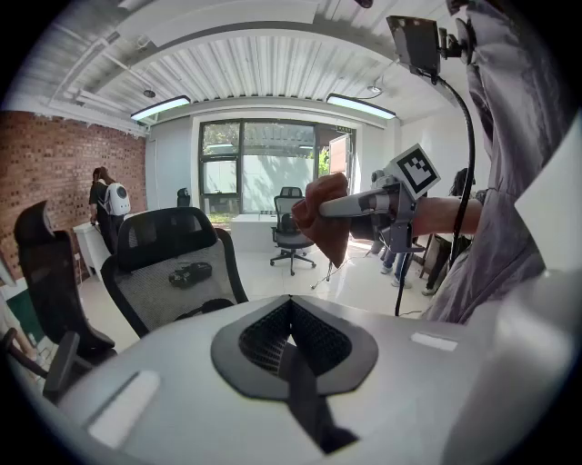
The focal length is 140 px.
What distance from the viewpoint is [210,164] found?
2.577m

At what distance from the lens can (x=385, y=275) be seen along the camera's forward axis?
1741mm

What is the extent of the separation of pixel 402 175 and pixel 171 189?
352.0 cm

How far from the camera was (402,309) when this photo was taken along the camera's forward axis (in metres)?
1.127

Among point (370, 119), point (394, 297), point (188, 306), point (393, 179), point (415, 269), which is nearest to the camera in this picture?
point (393, 179)

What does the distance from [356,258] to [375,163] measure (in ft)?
6.877

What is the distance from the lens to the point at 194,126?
2.070m

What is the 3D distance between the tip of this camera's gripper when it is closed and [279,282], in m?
1.650

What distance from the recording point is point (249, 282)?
5.279 feet

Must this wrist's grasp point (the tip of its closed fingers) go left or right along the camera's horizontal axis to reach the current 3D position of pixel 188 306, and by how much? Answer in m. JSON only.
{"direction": "left", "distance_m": 0.374}

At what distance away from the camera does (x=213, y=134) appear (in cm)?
240.9

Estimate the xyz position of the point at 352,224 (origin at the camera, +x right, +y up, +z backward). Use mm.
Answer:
(116, 10, -241)

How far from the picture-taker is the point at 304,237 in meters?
1.926

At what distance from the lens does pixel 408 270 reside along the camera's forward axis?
1.797 m

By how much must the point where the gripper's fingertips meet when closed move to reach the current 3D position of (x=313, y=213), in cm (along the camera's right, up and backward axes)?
(3.1, 8.0, -11.3)

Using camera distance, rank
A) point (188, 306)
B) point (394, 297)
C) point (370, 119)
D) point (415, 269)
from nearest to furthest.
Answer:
point (188, 306) → point (394, 297) → point (415, 269) → point (370, 119)

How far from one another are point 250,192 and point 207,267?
2.576m

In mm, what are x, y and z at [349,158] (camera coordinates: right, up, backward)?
(1393, 1678, -2843)

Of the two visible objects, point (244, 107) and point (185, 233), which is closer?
point (185, 233)

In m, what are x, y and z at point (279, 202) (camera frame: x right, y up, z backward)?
(-0.159, 0.439, -2.102)

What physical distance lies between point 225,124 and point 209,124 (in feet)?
1.294

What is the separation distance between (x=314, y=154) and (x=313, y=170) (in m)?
0.346

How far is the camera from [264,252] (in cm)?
237.0

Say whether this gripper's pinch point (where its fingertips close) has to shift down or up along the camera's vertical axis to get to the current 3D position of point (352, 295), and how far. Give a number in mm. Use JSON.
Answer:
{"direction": "down", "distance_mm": 707}

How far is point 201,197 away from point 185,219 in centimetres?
287.0

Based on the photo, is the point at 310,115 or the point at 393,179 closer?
the point at 393,179

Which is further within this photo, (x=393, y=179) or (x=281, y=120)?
(x=281, y=120)
